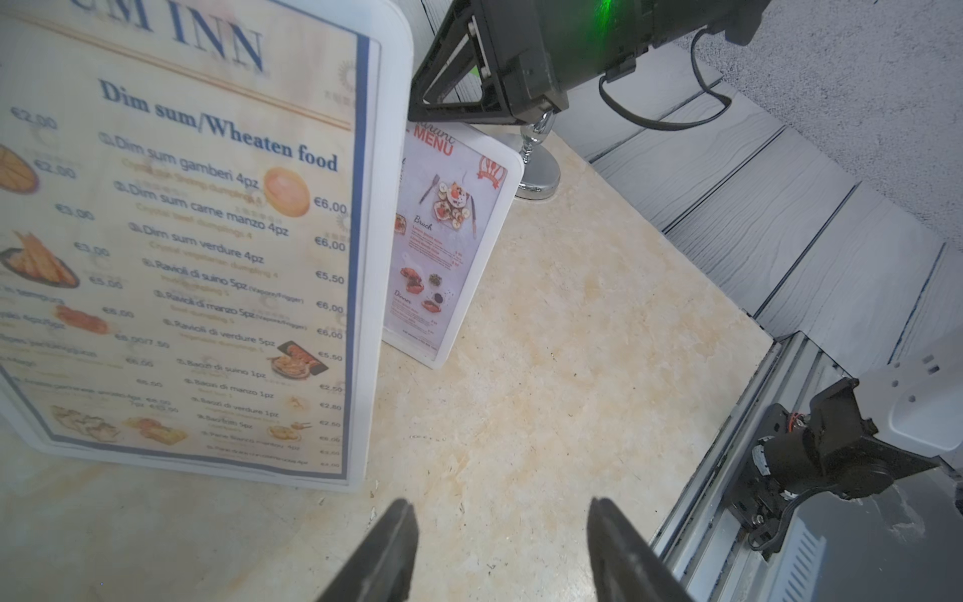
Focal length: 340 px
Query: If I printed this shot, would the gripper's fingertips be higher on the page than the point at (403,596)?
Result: yes
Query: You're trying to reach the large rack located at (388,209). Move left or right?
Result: left
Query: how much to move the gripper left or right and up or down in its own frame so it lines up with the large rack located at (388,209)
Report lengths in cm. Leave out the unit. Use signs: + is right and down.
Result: -4.6, -6.1
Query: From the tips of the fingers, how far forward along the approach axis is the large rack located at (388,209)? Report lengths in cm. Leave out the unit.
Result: 9.0
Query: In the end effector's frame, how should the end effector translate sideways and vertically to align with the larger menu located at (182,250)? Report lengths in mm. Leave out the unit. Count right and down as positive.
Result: -144, -45
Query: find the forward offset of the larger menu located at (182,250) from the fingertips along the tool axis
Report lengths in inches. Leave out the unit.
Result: 3.5
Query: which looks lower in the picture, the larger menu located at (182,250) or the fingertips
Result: the fingertips
